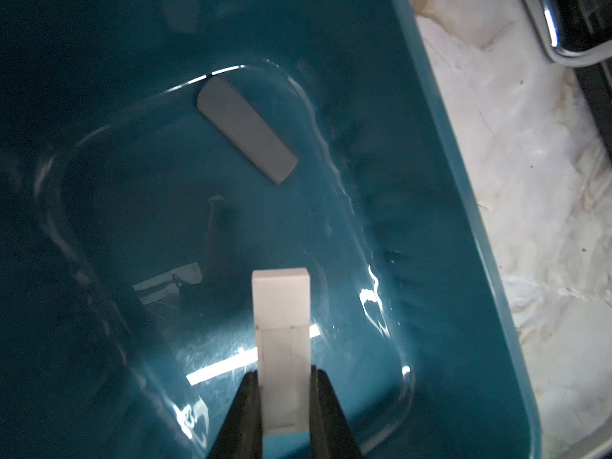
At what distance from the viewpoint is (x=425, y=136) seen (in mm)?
99

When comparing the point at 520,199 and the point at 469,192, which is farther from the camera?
the point at 520,199

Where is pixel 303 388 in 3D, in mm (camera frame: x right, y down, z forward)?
(-1, 48, 82)

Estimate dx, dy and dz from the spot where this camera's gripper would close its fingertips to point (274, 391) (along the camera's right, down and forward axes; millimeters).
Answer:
(-3, -5, -12)

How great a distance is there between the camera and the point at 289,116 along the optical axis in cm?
13.4

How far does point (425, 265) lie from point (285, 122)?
0.316 ft

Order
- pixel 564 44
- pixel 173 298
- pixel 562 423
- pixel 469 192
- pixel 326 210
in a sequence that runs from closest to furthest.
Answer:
pixel 469 192, pixel 173 298, pixel 326 210, pixel 564 44, pixel 562 423

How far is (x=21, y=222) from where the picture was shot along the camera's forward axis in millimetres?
91

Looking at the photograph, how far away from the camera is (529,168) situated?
18.9 centimetres

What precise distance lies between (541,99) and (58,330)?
29.4cm

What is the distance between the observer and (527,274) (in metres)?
0.193

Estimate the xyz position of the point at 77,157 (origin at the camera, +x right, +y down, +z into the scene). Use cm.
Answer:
(-10.1, -3.0, 10.7)

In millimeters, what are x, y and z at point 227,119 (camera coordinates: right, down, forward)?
(-38, -48, 121)

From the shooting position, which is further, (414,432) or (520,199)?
(520,199)

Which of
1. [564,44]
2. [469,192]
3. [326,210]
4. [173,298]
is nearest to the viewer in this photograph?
[469,192]

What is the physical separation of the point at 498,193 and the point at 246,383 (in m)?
0.191

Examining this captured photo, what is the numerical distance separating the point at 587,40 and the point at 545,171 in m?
0.073

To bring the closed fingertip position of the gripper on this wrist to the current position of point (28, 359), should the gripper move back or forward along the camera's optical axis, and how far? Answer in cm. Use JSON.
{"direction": "back", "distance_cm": 1.7}

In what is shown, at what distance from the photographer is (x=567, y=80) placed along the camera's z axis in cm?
19.3

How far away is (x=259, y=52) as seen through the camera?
0.409 feet

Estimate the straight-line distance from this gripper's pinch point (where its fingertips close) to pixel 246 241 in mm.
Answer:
65

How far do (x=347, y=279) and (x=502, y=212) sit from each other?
11.8 cm

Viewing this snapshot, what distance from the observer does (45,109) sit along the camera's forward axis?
94mm

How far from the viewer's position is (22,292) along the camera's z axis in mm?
82

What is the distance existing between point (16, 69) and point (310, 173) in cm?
11.5

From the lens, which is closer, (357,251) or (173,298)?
(173,298)

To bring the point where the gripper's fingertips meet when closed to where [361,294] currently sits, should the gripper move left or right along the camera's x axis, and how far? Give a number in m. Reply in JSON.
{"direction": "right", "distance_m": 0.040}
